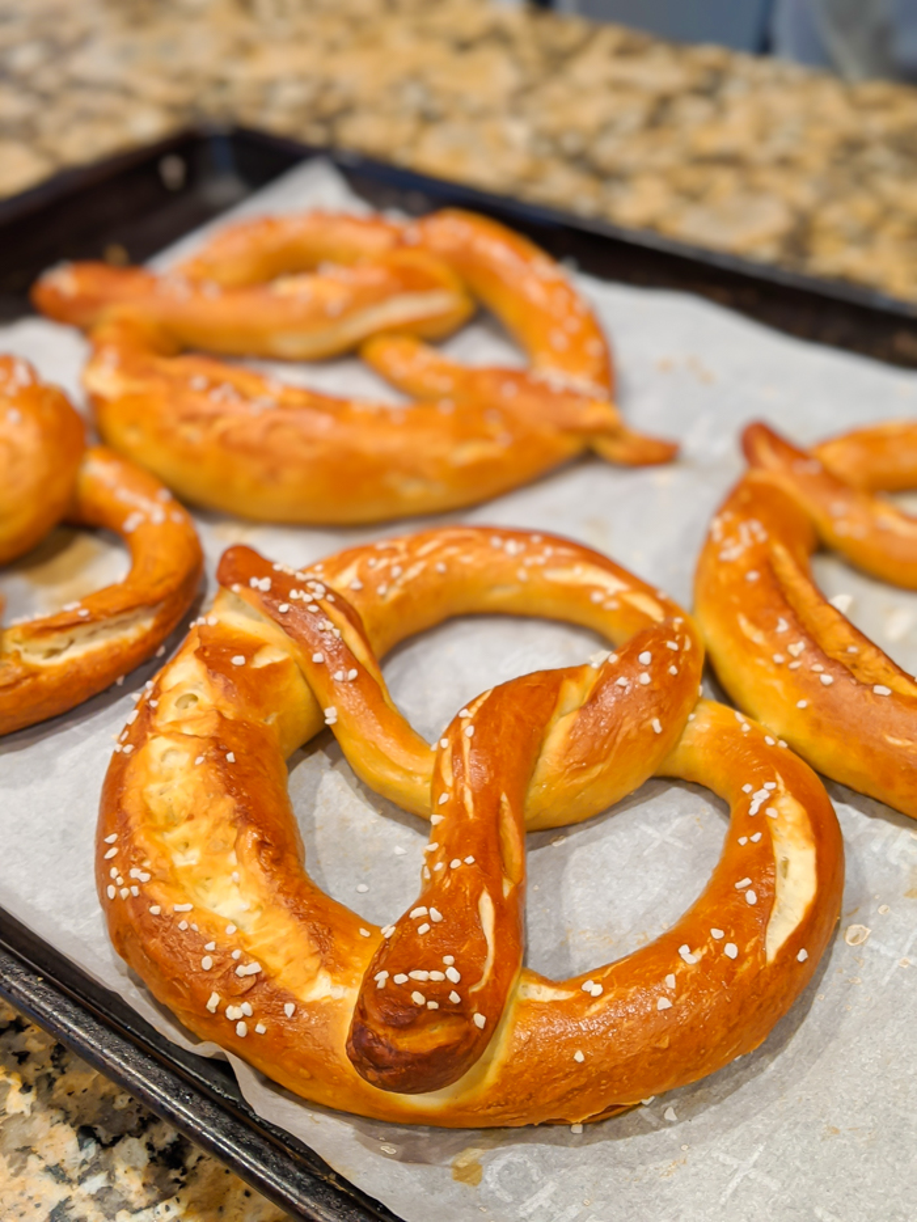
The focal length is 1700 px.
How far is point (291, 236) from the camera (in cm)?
45.6
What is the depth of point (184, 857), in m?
0.308
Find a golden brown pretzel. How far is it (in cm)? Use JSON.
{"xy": [480, 806], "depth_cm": 30.9}
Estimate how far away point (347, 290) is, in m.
0.434
